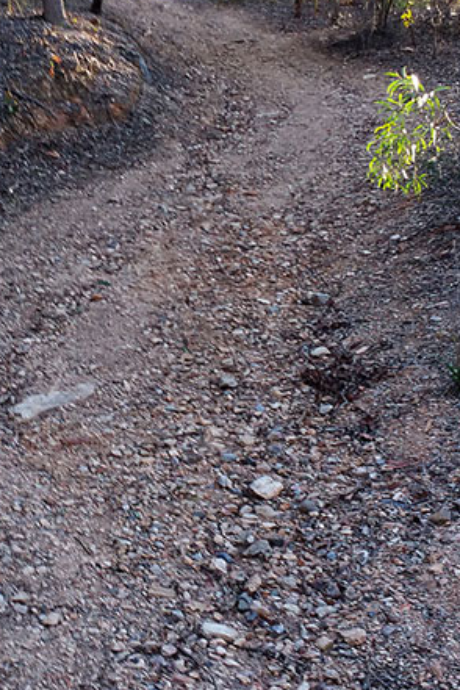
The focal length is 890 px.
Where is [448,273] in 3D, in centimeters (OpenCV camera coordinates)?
(147, -49, 611)

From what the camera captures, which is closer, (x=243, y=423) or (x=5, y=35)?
(x=243, y=423)

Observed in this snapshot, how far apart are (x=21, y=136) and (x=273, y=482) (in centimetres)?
552

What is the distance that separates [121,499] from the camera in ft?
14.6

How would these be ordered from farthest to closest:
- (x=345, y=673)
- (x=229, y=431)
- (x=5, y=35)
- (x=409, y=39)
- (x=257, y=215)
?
(x=409, y=39) → (x=5, y=35) → (x=257, y=215) → (x=229, y=431) → (x=345, y=673)

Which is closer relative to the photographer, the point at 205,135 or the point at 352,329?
the point at 352,329

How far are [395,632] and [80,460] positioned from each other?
1.86 m

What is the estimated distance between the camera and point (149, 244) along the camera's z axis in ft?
24.0

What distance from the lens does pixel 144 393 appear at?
536cm

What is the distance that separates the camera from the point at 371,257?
6767mm

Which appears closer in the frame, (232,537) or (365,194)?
(232,537)

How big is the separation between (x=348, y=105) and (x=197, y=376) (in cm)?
672

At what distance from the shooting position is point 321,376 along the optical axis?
546 centimetres

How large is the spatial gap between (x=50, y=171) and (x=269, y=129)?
10.2 feet

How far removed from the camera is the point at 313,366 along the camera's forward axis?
5.57m

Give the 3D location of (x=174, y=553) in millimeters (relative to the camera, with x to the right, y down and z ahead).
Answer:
(-258, 945, 4112)

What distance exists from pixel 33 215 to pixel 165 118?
3.40 metres

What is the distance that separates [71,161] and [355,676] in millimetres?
6524

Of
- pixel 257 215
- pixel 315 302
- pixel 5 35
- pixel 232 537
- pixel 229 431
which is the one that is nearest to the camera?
pixel 232 537

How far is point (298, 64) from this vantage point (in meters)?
13.7

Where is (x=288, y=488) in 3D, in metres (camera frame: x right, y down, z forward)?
(0.29, 0.72, 4.58)

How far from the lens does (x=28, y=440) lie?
4.83 metres

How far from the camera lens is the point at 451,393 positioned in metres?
4.93
